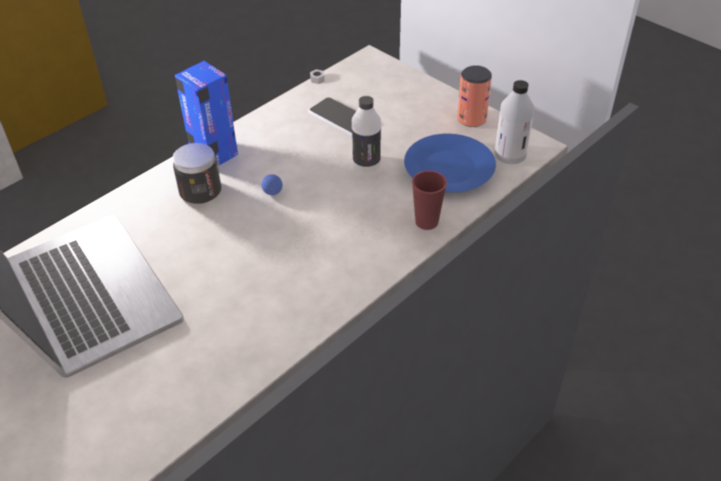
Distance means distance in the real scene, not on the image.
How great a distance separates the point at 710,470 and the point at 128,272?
167.2cm

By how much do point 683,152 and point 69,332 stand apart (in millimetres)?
2576

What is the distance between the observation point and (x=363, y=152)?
1.661 meters

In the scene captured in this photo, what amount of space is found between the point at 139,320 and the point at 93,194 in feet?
5.904

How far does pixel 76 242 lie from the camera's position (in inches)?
60.77

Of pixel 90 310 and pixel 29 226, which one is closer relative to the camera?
pixel 90 310

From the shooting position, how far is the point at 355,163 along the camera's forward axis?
1695 millimetres

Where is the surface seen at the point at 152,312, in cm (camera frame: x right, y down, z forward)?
(-36.2, 12.5, 142.1)

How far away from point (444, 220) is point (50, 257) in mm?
748

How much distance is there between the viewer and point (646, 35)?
150.06 inches

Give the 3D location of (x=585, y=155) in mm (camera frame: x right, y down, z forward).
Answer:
(415, -156, 1504)

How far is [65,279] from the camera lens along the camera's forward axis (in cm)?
147.7

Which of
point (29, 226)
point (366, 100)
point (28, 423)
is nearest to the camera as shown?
point (28, 423)

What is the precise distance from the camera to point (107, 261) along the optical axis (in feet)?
4.951

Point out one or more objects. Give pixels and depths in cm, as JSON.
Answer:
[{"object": "cup", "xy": [428, 198], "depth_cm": 150.5}, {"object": "can", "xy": [474, 95], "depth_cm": 174.0}]

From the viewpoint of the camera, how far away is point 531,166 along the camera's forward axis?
1.706 metres

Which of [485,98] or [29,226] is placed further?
[29,226]

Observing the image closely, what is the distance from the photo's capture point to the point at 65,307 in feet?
4.693
